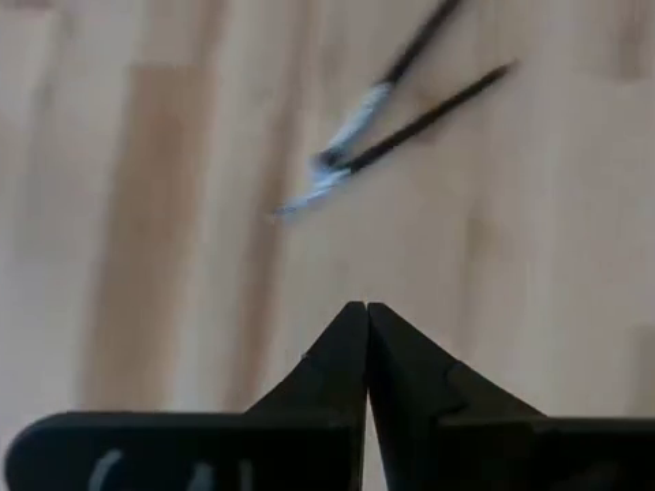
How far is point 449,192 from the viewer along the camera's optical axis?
21.8cm

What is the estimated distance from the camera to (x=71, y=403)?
0.210 meters

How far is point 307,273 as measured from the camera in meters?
0.215

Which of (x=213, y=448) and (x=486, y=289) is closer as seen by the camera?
(x=213, y=448)

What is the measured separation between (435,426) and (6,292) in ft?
0.754

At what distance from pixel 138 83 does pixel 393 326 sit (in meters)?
0.196

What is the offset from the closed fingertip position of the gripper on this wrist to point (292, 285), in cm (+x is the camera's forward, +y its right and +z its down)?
(10.5, -2.8, -0.1)

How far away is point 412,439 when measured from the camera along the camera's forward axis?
6.8 cm

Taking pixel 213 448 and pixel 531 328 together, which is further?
pixel 531 328

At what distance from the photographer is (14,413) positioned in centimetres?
20.9

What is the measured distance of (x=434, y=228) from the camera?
0.711ft

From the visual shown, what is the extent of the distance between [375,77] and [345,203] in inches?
2.61

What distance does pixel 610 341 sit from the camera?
213 mm

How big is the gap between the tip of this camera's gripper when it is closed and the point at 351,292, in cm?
10.5

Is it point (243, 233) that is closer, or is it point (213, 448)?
point (213, 448)

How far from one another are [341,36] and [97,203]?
0.147 meters

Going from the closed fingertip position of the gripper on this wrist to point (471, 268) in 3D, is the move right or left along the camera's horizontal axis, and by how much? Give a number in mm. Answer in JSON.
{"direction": "right", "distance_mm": 59}

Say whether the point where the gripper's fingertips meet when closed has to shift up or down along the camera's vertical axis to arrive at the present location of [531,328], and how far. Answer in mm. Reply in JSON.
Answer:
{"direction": "down", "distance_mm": 20}

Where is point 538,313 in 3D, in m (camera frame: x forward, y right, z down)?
(0.214, 0.103, 0.033)

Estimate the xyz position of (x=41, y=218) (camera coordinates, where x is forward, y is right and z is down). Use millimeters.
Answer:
(216, -140, -13)

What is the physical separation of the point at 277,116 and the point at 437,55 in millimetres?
87

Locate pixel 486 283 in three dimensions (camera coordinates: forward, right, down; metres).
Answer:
(0.215, 0.078, 0.018)

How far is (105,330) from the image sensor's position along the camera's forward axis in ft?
0.696

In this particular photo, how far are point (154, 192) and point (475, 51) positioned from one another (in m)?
0.176

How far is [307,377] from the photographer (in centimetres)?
6.7
